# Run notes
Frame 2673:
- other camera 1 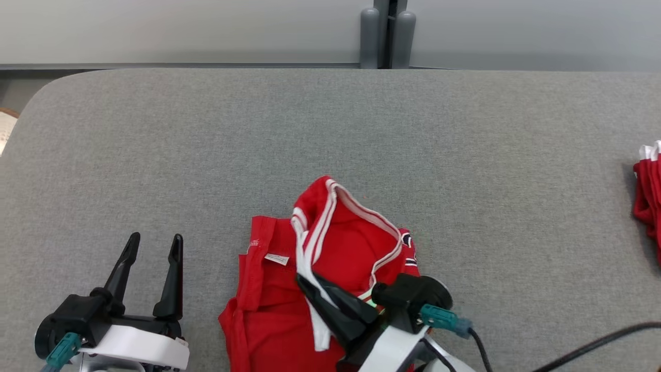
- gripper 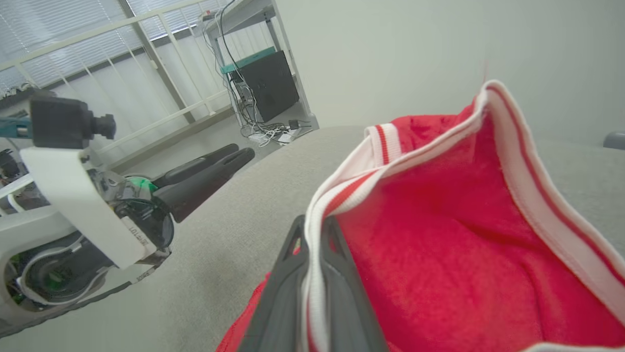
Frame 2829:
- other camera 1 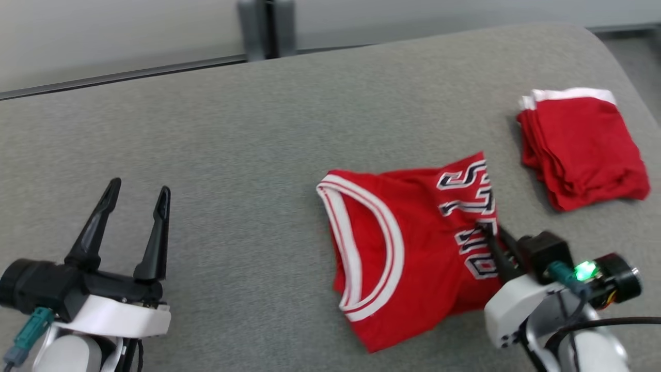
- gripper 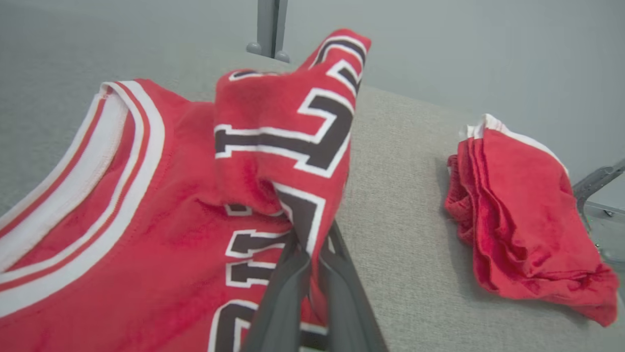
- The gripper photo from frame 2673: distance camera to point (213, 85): 2.50 m
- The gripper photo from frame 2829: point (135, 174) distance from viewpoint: 0.15 m
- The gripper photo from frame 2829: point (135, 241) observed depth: 0.13 m
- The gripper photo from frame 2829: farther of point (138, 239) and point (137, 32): point (137, 32)
